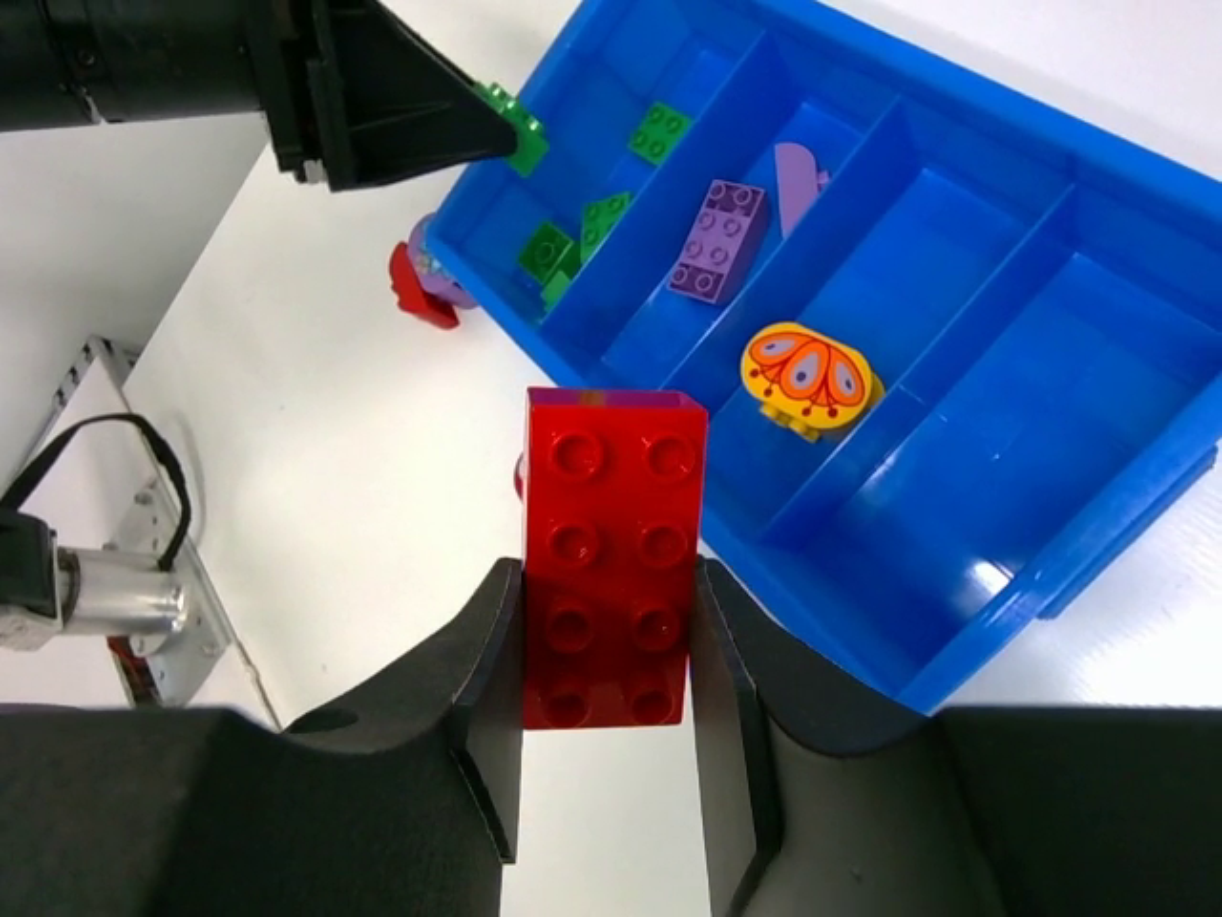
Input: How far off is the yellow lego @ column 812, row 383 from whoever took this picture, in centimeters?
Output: roughly 33.4 cm
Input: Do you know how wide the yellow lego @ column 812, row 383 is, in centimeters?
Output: roughly 4.3 cm
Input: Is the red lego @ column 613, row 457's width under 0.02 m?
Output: no
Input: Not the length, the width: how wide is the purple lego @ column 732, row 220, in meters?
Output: roughly 0.035 m
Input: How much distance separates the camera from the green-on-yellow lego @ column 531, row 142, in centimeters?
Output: roughly 34.4 cm
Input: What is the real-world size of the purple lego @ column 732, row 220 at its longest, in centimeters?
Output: roughly 6.3 cm
